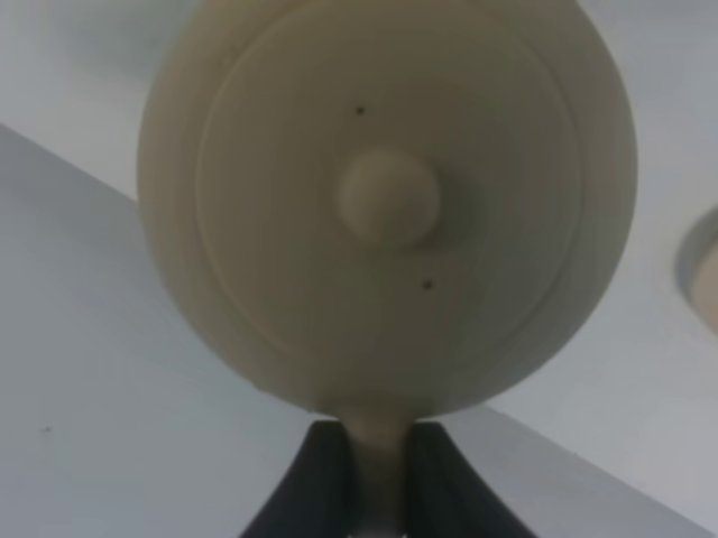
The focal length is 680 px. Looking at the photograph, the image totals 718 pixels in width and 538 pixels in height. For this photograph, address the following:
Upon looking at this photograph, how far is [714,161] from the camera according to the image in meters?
0.223

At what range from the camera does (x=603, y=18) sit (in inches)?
7.48

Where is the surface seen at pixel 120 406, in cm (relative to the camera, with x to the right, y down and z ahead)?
(-11.7, 7.0, 34.1)

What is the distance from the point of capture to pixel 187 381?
1.140ft

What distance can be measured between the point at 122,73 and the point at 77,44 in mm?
18

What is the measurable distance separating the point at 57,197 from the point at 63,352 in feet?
0.246

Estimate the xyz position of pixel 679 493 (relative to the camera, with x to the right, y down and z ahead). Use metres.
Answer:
(0.196, 0.138, 0.419)

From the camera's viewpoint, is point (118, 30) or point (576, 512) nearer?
point (118, 30)

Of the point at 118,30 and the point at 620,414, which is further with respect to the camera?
the point at 620,414

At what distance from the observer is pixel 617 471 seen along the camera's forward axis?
408mm

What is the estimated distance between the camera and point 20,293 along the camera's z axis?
32.3 centimetres

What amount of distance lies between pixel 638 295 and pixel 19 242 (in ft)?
0.902

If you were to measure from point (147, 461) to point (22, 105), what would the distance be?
180 millimetres

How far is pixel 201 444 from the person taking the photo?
13.94 inches

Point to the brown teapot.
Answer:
[387,203]

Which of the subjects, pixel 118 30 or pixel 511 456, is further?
pixel 511 456

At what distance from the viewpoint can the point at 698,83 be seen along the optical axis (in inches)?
7.87

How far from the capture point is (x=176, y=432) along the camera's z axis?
35.0 cm
